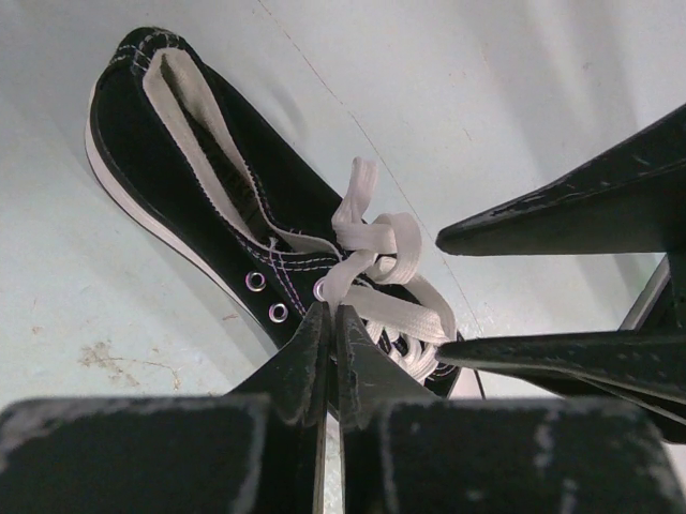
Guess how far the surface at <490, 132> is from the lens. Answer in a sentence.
The depth of the surface at <490, 132> is 30.6 cm.
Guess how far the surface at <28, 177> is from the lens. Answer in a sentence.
The depth of the surface at <28, 177> is 16.8 cm.
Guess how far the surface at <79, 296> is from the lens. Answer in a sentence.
The depth of the surface at <79, 296> is 17.8 cm.
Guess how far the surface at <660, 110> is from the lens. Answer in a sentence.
The depth of the surface at <660, 110> is 43.7 cm.
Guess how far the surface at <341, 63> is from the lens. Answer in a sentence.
The depth of the surface at <341, 63> is 24.1 cm.
